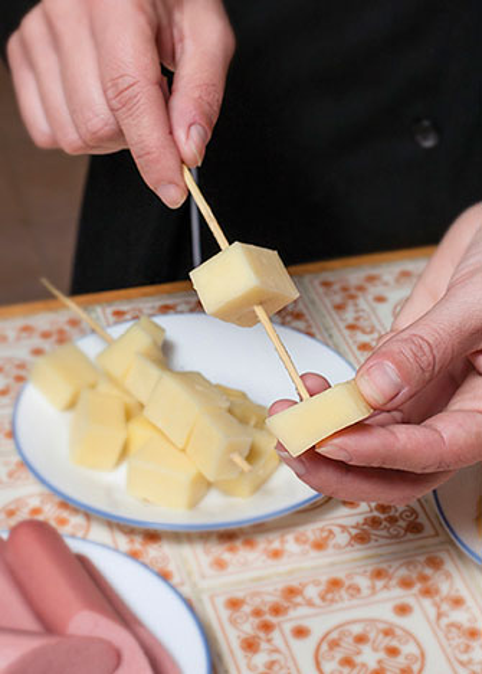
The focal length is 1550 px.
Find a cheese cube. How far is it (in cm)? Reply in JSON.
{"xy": [243, 284], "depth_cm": 59.0}
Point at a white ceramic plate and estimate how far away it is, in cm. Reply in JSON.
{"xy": [217, 366], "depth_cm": 79.3}
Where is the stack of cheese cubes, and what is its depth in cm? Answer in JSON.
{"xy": [156, 421], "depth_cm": 71.3}
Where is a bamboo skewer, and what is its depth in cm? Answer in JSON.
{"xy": [258, 308], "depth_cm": 60.3}
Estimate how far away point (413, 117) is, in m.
0.919
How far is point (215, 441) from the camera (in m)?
0.691
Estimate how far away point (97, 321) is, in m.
0.833
